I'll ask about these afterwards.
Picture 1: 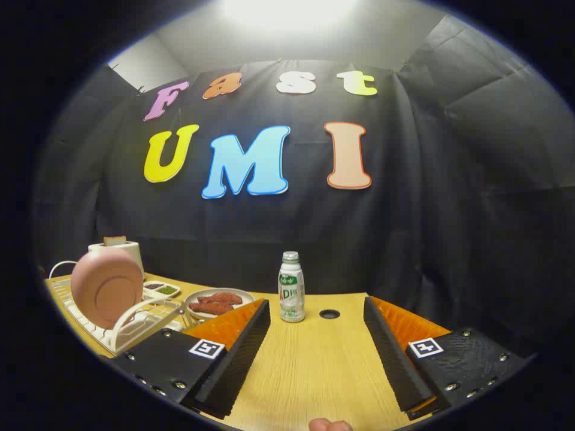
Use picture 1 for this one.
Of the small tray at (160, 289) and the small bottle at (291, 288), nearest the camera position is the small bottle.
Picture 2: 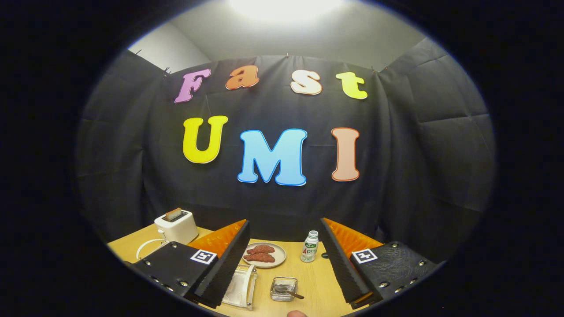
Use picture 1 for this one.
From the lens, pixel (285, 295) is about 410 mm away.
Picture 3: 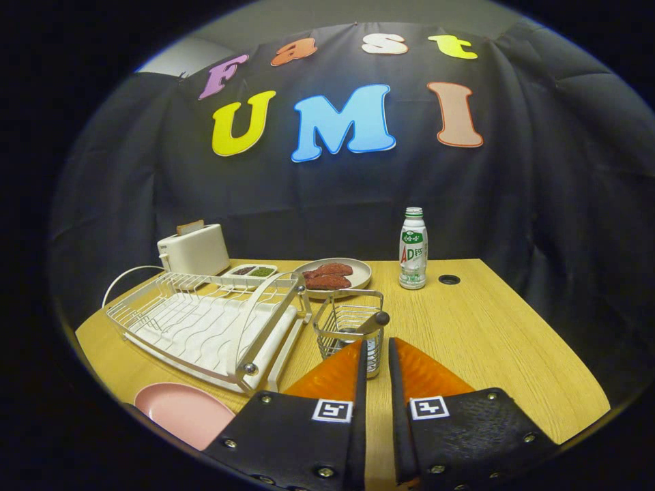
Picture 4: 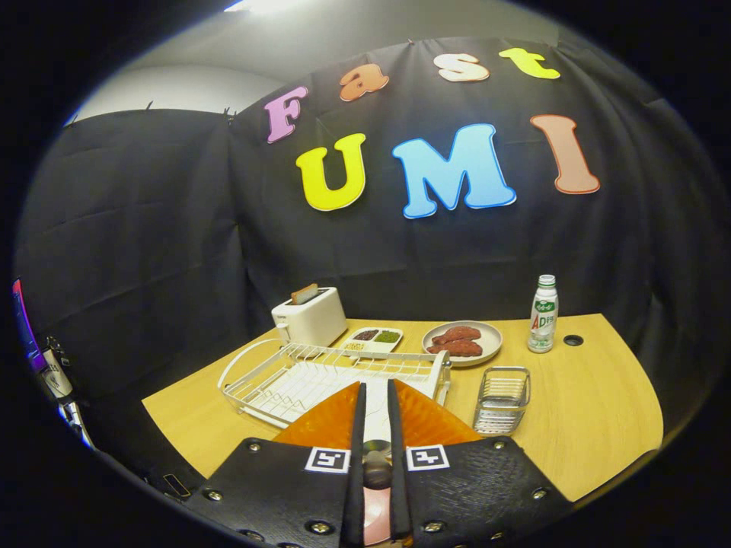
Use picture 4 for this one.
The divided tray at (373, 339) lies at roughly 666 mm from the camera.
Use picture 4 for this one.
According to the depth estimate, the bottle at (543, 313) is 413 mm from the camera.
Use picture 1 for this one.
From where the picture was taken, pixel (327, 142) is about 660 mm away.
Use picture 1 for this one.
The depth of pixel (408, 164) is 626 mm.
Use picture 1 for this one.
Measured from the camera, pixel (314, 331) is 345 mm away.
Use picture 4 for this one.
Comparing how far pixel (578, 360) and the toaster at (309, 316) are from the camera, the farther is the toaster at (309, 316).
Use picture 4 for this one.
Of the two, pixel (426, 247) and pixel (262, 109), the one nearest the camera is pixel (426, 247).
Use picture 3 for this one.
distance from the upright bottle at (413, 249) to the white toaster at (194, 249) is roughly 566 mm
